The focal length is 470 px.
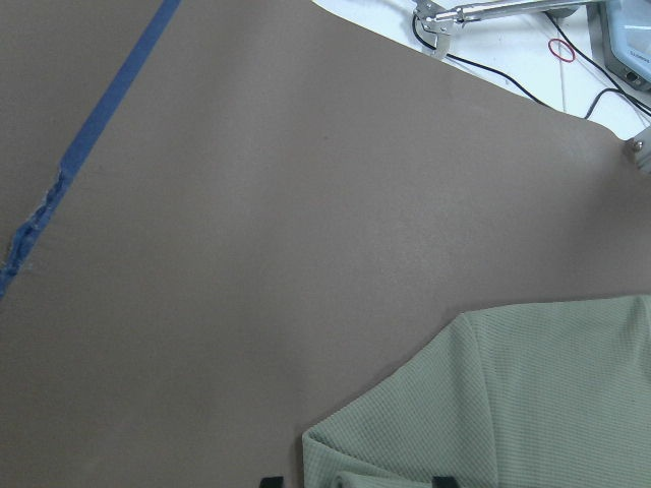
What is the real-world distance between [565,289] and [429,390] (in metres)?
0.126

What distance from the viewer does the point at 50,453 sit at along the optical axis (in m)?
0.182

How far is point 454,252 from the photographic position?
11.33 inches

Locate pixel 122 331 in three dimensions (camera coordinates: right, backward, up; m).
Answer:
(-0.090, -0.210, -0.038)

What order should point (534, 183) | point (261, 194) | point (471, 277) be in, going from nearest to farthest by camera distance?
1. point (261, 194)
2. point (471, 277)
3. point (534, 183)

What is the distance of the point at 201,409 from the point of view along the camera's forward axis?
0.206m

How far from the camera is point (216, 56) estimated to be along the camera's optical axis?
0.297m

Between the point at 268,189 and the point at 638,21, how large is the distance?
726mm

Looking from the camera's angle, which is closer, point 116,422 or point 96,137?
point 116,422

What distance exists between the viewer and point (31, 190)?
0.224 m

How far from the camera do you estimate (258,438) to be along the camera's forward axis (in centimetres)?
20.8

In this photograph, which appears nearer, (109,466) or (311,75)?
(109,466)

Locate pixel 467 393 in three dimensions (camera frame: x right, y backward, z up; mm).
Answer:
(73, -246, -76)

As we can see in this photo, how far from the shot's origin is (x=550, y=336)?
281 mm

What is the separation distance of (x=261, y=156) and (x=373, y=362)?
132 millimetres

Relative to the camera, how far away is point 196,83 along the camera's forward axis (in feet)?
0.927

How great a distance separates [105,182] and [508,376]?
0.772 feet

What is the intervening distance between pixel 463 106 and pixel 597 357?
0.635 ft

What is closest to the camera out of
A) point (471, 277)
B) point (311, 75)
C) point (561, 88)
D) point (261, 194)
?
point (261, 194)

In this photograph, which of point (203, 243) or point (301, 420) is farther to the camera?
point (203, 243)

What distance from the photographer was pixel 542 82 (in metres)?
0.589

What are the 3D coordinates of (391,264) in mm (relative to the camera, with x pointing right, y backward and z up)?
(37, -269, -10)

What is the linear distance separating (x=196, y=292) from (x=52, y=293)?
61 mm
